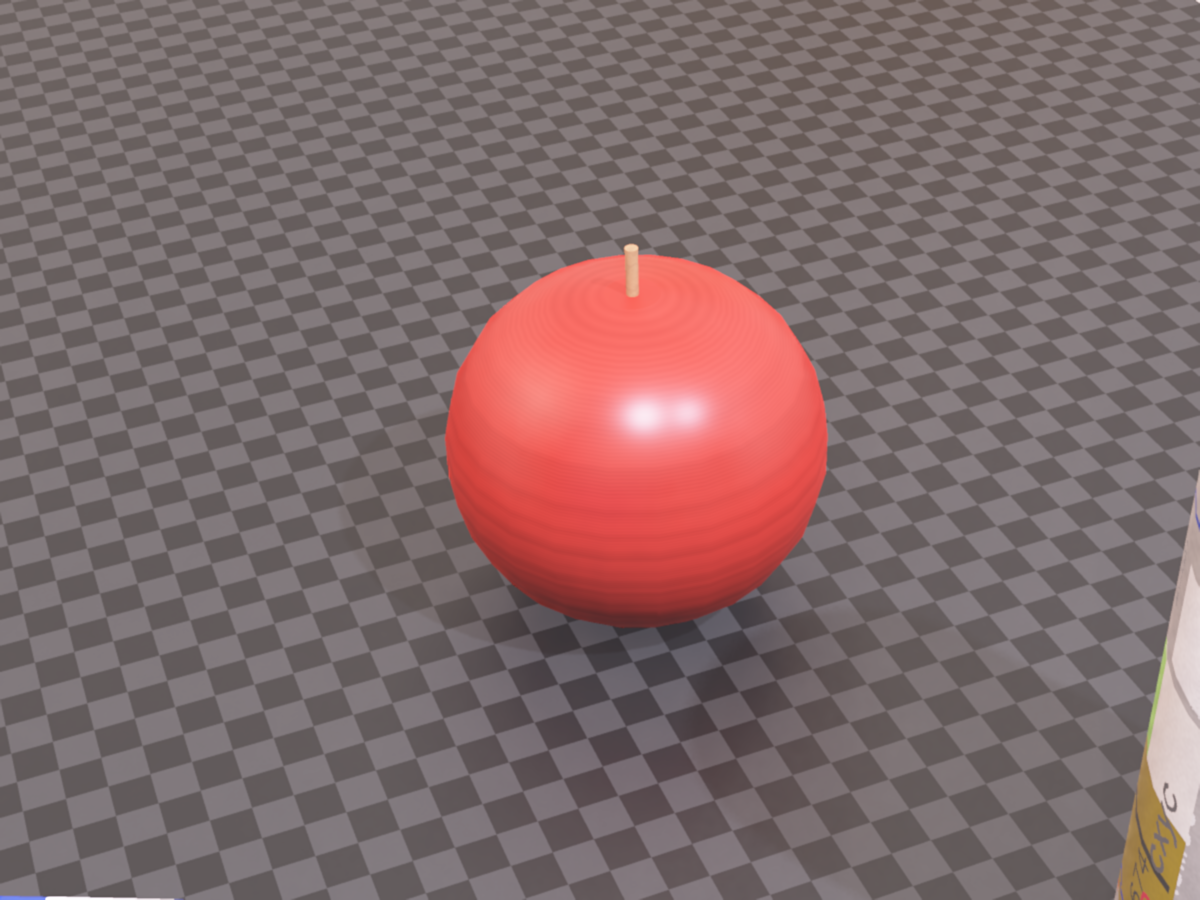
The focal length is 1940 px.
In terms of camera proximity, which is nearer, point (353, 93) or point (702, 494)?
point (702, 494)

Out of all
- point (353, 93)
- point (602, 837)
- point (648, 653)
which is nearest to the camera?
point (602, 837)

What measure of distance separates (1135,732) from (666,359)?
116 mm

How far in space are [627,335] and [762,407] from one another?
2.9 centimetres

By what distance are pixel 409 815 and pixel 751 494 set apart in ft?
0.29

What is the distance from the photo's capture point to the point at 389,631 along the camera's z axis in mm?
403

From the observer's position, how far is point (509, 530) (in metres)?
0.37

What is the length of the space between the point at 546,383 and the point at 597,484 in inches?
0.85

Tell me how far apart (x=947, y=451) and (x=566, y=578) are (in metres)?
0.12

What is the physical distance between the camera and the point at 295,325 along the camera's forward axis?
49.5cm

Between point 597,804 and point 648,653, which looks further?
point 648,653

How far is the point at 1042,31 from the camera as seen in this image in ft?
2.01

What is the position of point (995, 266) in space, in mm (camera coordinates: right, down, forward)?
(103, -48, 506)

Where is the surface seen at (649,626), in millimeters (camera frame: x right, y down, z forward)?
(10, 35, 385)

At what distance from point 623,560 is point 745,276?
161mm

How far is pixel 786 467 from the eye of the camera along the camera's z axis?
36.8 centimetres

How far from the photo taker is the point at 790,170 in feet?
1.80

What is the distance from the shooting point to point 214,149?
570 millimetres

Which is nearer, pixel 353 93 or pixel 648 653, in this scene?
pixel 648 653

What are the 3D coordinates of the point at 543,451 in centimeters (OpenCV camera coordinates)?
(-1.0, 0.0, 36.0)

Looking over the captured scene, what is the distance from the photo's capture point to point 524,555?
1.217ft

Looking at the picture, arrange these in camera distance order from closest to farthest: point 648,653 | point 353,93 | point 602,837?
point 602,837 < point 648,653 < point 353,93

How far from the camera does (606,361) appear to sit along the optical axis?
0.36 meters
